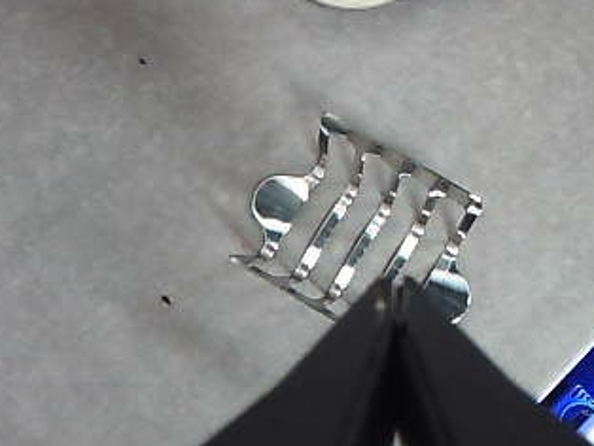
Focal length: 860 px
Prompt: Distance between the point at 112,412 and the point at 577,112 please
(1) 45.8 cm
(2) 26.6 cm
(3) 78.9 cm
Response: 2

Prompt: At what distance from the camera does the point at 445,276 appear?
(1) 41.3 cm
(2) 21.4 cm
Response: 1

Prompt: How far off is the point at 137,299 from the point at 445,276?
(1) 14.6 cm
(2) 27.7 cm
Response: 1

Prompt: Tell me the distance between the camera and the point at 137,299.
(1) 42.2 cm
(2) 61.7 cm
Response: 1

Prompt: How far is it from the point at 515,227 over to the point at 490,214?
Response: 1.4 cm

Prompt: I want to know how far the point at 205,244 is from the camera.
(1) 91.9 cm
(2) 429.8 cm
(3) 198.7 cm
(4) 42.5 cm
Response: 4

